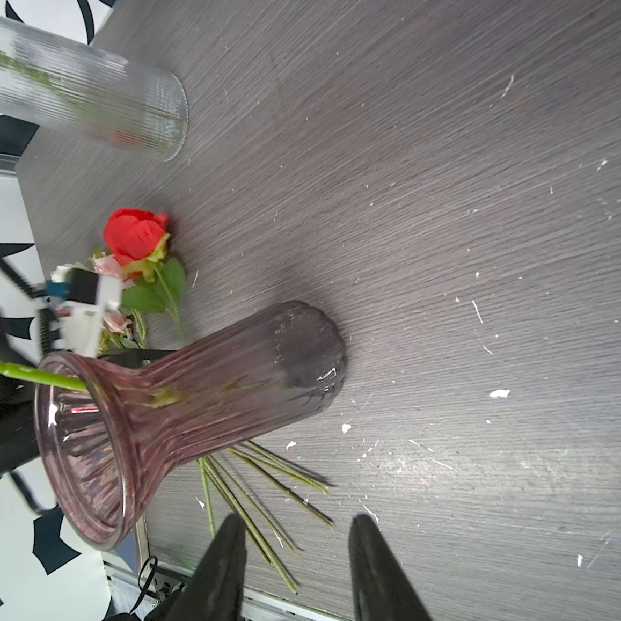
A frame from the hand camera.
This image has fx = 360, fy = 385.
> Down or up in the image: which way moves the gripper toward the vase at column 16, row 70?
Up.
> Someone wants to drag the vase to the red rose. Do they drag it right or left in the picture?
Right.
> Up or down: where is the red rose in the image relative to the vase?
Down.
> Would the gripper fingertips undershoot the red rose given a forward move of 60 cm?
Nope.
